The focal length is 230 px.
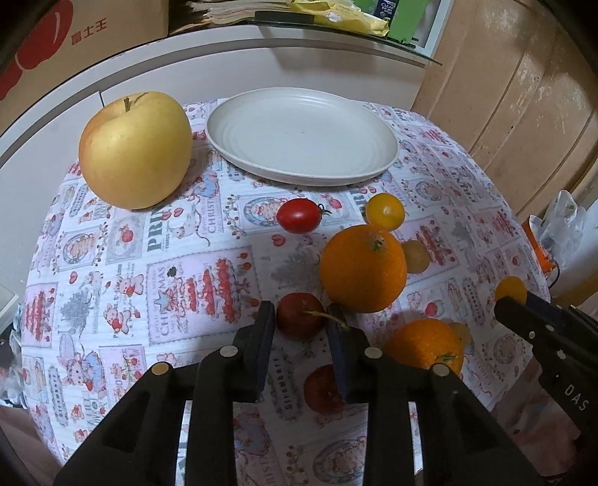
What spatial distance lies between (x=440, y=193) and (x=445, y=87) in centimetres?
79.6

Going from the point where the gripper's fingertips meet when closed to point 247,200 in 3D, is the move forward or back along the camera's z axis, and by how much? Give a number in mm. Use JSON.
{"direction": "forward", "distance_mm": 37}

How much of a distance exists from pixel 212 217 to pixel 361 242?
10.3 centimetres

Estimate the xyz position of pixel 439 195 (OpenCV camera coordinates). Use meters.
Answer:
(0.149, -0.057, 0.204)

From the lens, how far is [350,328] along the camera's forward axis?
0.096 meters

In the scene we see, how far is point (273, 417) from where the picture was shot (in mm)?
99

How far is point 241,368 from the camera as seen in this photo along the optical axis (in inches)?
2.89

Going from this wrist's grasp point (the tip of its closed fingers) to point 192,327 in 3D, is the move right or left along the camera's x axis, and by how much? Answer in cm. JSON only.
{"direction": "left", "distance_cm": 5.9}

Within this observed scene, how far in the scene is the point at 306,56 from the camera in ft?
1.013

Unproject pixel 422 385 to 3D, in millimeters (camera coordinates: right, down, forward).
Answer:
(45, 49, 63)

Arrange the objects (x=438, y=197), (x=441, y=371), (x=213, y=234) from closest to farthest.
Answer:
(x=441, y=371) < (x=213, y=234) < (x=438, y=197)

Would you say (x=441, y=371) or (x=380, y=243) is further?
(x=380, y=243)

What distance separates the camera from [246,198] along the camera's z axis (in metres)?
0.168

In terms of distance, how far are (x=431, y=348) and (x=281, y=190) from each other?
0.152m

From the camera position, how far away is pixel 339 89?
0.420 metres

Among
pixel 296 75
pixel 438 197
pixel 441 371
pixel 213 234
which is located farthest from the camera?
pixel 296 75

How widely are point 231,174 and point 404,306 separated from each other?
169 millimetres

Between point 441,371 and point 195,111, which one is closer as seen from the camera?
point 441,371

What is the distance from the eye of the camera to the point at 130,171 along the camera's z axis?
0.347ft

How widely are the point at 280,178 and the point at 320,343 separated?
0.372 ft

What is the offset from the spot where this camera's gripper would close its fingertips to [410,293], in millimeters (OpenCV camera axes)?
(81, -3, 17)

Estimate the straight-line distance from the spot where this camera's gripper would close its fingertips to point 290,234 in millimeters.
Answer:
53

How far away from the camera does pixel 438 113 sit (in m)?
0.673

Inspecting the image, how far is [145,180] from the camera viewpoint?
11.8 cm

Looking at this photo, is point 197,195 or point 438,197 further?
point 438,197

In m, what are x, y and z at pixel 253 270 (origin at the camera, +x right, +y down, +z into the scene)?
(-0.027, 0.013, 0.139)

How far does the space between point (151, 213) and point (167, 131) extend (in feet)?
0.217
